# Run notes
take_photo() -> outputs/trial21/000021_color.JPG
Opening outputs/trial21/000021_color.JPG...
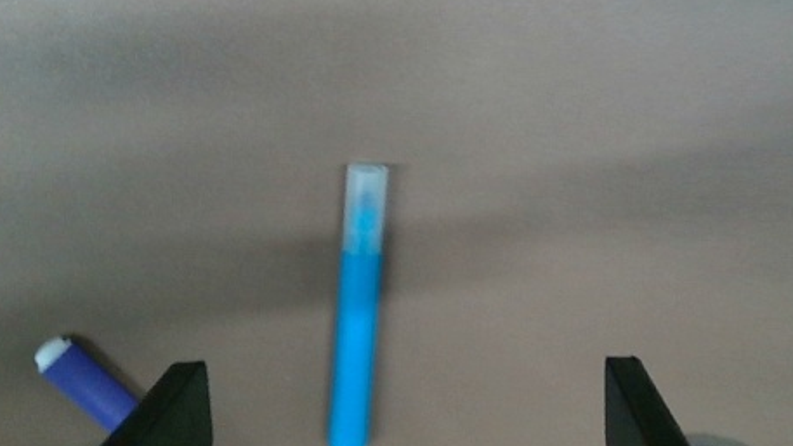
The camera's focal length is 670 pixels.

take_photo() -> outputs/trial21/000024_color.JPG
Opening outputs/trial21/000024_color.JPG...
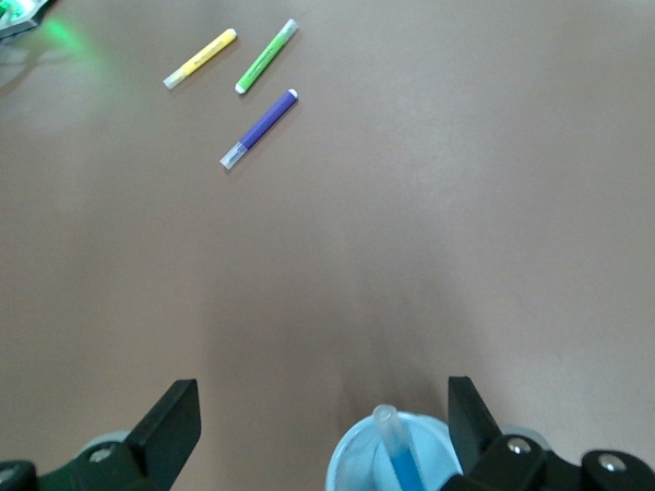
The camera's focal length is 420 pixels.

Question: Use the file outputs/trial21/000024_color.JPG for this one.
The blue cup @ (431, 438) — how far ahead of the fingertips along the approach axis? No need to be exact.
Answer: 0.09 metres.

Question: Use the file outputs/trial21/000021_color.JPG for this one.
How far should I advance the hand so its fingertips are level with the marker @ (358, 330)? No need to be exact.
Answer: 0.11 metres.

